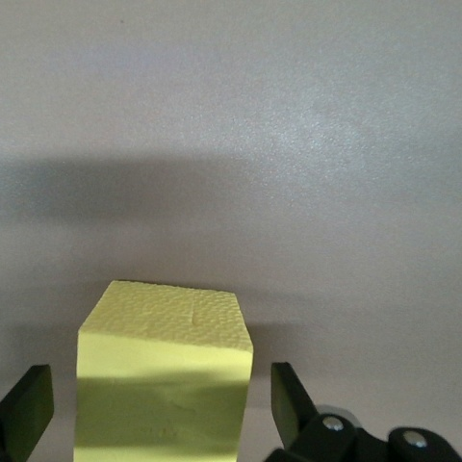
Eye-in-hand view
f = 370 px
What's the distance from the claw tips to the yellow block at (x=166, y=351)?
roughly 47 mm
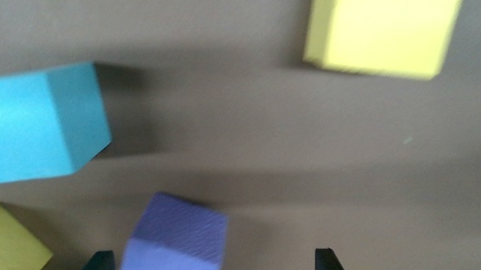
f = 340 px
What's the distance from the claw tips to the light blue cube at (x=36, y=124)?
roughly 121 mm
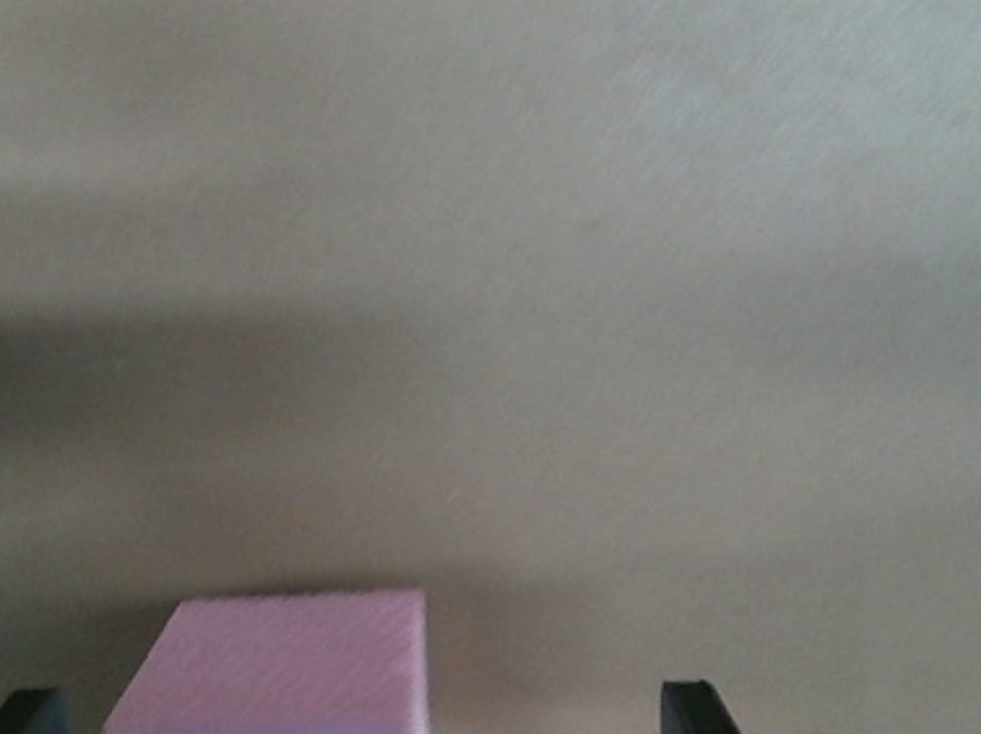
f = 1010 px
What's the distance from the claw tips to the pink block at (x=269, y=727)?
roughly 33 mm
